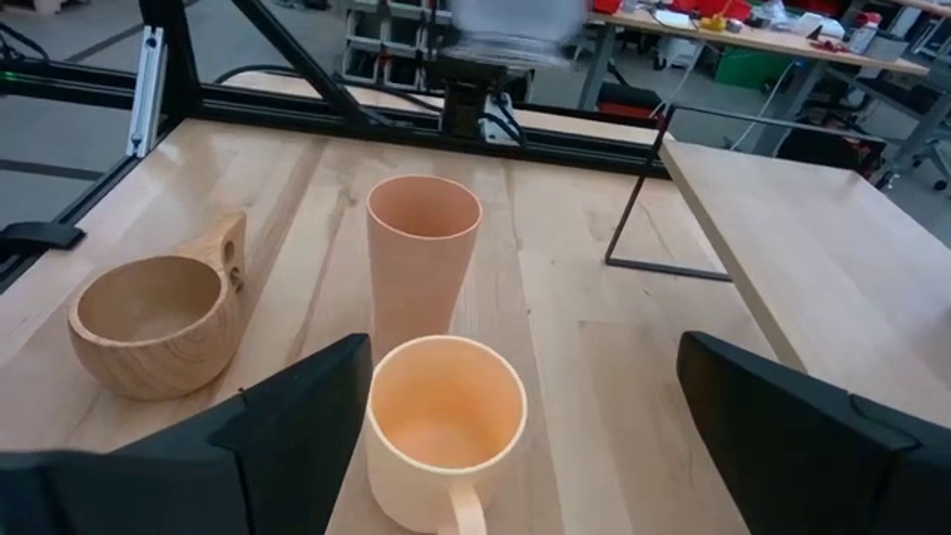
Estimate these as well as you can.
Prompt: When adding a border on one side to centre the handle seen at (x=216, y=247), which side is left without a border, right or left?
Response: Right.

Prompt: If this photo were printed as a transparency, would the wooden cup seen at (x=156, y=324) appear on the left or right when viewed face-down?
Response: Right.

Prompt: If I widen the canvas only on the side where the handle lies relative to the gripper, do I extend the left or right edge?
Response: Left.

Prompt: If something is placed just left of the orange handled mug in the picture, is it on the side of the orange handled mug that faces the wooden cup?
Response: Yes.

